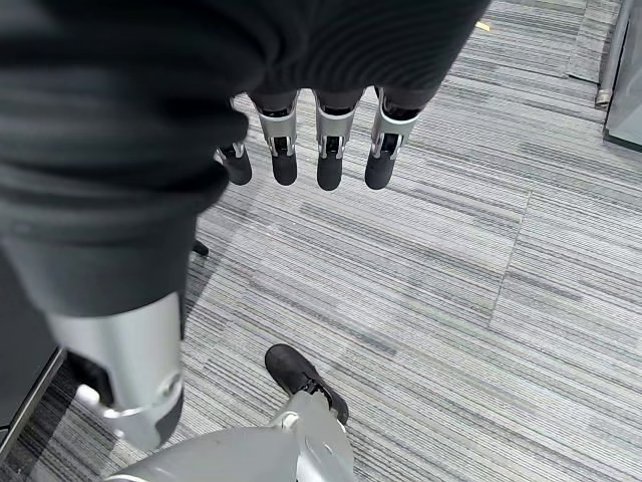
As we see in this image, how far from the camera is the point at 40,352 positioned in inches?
15.73

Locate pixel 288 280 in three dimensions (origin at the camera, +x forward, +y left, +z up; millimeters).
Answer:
(650, 38, -52)

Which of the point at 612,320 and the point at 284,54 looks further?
the point at 612,320

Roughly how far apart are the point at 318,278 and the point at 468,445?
374 mm

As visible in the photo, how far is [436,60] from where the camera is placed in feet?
0.253

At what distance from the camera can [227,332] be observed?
63.3 centimetres

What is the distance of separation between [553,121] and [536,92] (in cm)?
8.3

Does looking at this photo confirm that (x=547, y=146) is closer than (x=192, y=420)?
No

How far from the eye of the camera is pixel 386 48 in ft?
0.233

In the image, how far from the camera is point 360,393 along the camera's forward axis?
0.560 metres

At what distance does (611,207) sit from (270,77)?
788mm

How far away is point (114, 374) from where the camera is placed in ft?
0.213

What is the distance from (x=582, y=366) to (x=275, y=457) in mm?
563

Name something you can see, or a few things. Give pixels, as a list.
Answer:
- floor [480,302]

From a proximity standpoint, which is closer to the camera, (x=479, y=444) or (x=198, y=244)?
(x=479, y=444)

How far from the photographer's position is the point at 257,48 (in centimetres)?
6.0

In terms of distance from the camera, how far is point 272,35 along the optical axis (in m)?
0.060

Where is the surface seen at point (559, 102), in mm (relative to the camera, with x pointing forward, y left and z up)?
(693, -553, 334)
